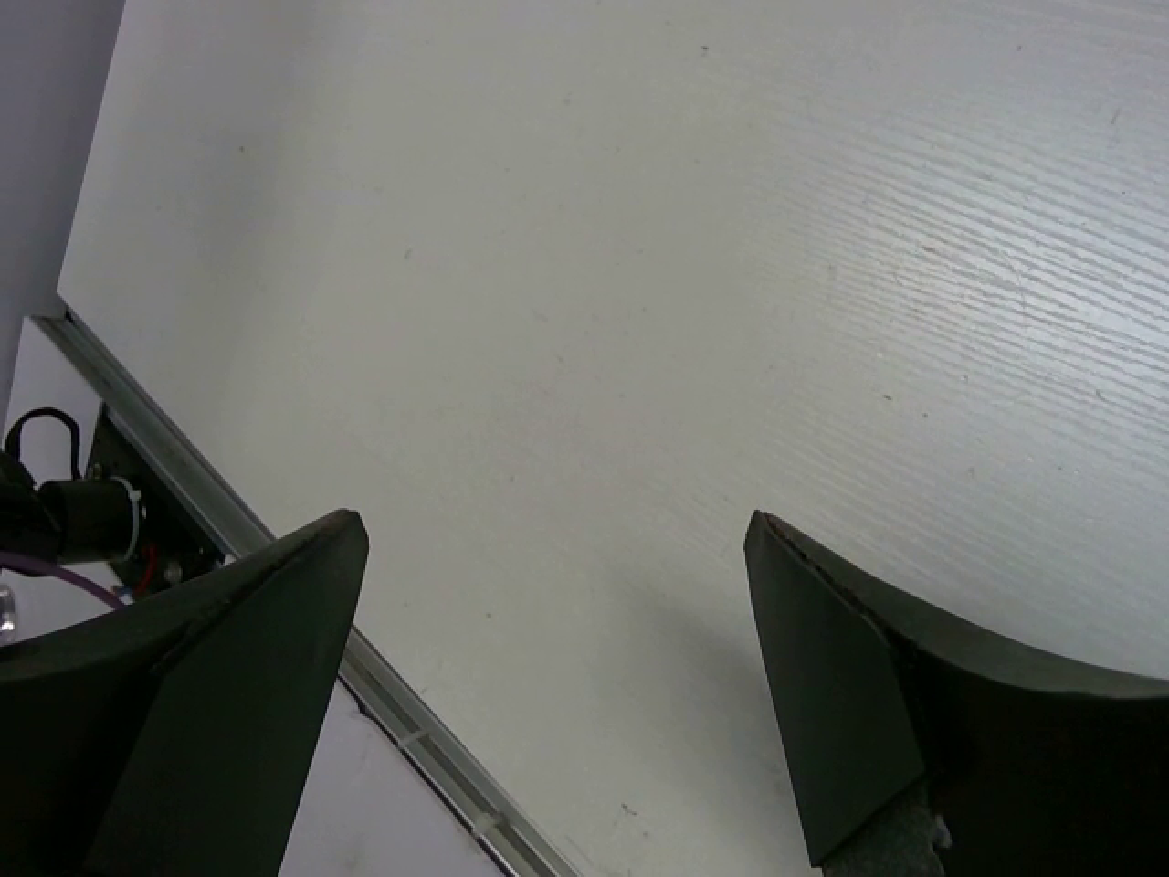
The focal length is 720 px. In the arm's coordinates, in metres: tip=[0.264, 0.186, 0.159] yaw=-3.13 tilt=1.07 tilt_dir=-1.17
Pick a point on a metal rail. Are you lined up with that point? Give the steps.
Metal rail: at (421, 731)
Going straight down, the gripper lands at: (790, 516)
Error right in the picture ≈ -0.203 m
Error up in the picture ≈ -0.120 m
Picture right, in the arm's axes = (cos(yaw), sin(yaw)) = (cos(-3.13), sin(-3.13)) = (-1.000, -0.012)
Picture up, in the arm's axes = (-sin(yaw), cos(yaw)) = (0.012, -1.000)
Move = error right × picture right + error up × picture up = -0.203 × (-1.000, -0.012) + (-0.120) × (0.012, -1.000) = (0.202, 0.122) m
New position = tip + move = (0.264, 0.186) + (0.202, 0.122) = (0.466, 0.308) m
Length of the move = √(0.202² + 0.122²) = 0.236 m
Lined up (within 0.02 m)? 0.236 ≥ 0.02, so no
